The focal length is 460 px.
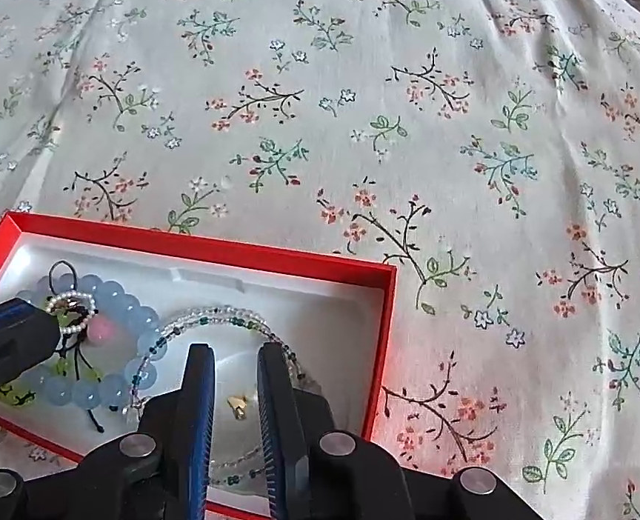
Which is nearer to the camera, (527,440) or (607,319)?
(527,440)

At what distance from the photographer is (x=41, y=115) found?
0.28m

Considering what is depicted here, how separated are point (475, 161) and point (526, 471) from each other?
161mm

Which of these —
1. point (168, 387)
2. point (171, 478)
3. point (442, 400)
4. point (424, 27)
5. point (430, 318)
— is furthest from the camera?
point (424, 27)

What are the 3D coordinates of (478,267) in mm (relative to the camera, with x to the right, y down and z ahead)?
(78, 4, 213)

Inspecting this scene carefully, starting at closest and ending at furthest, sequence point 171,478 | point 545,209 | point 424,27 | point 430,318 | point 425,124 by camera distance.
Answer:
1. point 171,478
2. point 430,318
3. point 545,209
4. point 425,124
5. point 424,27

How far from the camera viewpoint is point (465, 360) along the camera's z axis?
0.19m

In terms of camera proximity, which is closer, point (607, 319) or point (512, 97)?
point (607, 319)

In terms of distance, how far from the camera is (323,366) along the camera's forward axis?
15.7 cm

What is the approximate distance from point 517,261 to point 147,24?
0.30 m

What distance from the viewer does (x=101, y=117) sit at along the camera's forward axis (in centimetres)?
27.1

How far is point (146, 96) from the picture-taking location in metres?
0.27

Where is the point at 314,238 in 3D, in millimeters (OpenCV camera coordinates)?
(-3, -10, 222)

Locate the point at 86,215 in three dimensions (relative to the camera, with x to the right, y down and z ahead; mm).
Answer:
(-133, -25, 236)

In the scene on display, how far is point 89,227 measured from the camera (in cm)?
17.3

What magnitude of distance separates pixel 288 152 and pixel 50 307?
150mm

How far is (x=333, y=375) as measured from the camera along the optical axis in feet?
0.51

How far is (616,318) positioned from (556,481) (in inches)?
3.37

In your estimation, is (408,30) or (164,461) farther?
(408,30)

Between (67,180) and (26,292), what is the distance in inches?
4.28

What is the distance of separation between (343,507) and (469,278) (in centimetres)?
15.9

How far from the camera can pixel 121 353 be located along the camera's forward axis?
0.516ft

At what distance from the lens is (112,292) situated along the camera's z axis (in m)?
0.17
